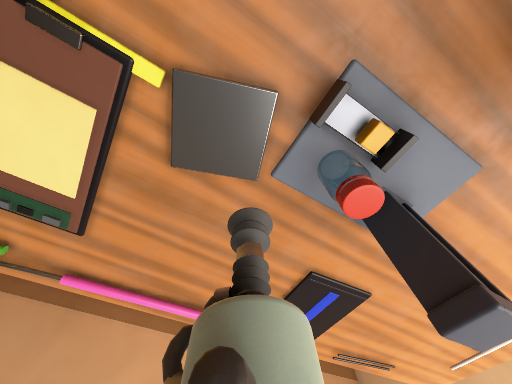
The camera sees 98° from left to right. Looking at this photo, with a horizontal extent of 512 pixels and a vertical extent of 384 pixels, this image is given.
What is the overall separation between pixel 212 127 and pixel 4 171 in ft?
0.906

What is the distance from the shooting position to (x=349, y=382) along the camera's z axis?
227.1cm

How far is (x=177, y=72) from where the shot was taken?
0.242 metres

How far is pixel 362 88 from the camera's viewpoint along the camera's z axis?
260 millimetres

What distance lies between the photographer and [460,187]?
34.4 cm

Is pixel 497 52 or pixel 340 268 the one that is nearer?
pixel 497 52

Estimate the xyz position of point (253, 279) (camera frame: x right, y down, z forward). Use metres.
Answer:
(-0.001, 0.033, 0.085)

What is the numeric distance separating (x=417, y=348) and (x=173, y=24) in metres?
0.892

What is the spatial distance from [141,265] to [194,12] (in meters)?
0.394

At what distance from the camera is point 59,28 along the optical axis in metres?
0.214

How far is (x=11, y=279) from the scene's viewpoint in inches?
57.93

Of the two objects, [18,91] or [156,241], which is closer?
[18,91]

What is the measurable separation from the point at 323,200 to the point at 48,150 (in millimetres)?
370

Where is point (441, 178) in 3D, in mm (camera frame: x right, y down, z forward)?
(271, -20, 328)

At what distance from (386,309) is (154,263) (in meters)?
0.514

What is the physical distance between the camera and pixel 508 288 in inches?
19.15

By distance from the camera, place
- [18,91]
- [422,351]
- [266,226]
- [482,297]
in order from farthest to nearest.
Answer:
[422,351] → [18,91] → [482,297] → [266,226]

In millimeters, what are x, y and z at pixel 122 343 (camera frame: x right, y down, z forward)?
(-914, 1037, 1534)

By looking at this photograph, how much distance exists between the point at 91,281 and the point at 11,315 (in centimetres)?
160.5

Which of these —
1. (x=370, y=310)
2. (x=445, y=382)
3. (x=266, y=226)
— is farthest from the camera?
(x=445, y=382)

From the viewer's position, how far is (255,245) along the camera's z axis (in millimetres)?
103

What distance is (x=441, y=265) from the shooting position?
0.229m

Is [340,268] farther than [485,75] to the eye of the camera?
Yes
